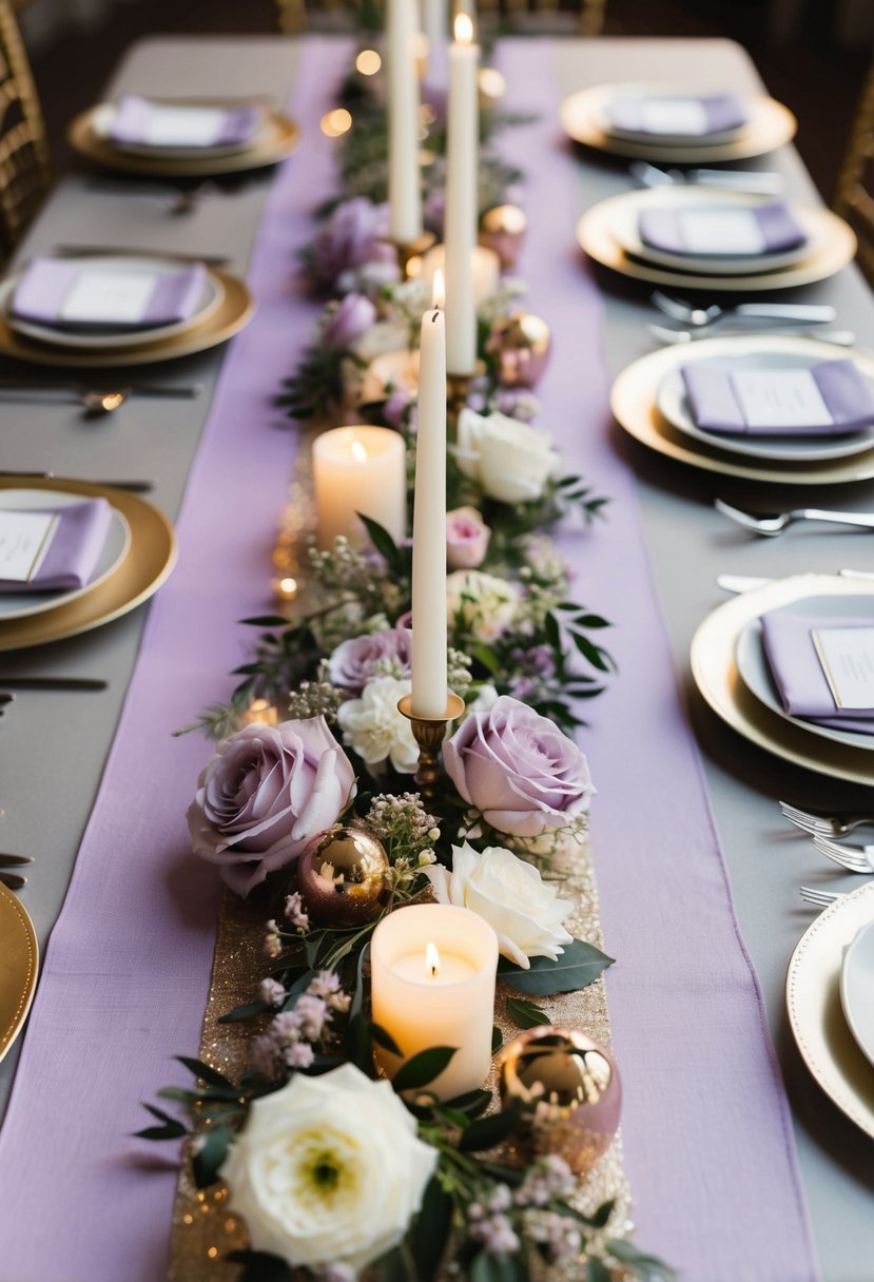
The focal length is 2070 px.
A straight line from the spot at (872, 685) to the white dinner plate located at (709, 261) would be 2.5 feet long.
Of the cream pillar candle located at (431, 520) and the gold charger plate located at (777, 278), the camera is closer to the cream pillar candle.
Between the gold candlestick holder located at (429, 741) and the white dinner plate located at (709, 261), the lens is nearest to the gold candlestick holder.
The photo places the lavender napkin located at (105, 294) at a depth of 6.7 feet.
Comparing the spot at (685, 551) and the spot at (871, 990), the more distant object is the spot at (685, 551).
